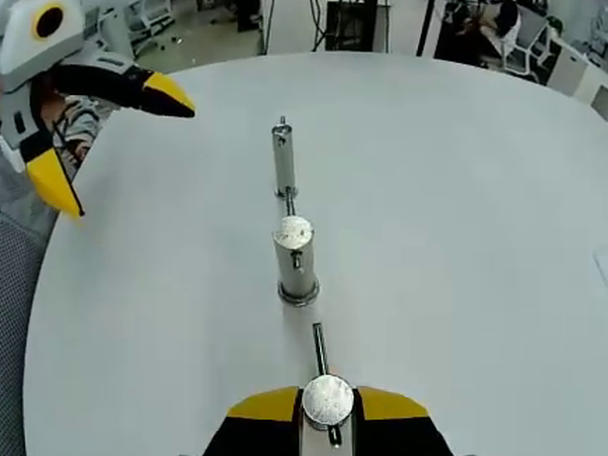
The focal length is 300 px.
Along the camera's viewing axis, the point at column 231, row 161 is 0.268 metres out.
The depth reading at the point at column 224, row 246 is 0.212 metres.
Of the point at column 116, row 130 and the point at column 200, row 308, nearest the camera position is the point at column 200, row 308.
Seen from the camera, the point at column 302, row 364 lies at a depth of 0.161 metres.
